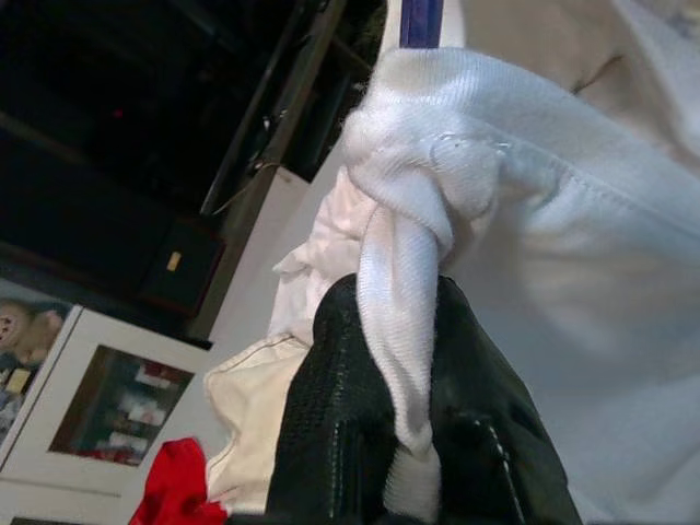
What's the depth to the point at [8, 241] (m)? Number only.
0.989

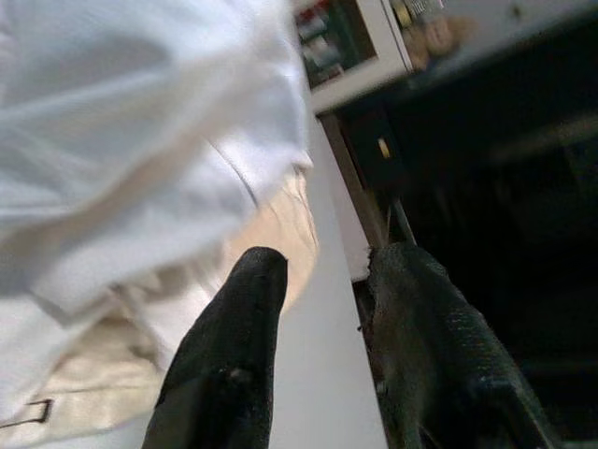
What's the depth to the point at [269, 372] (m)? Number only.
0.064

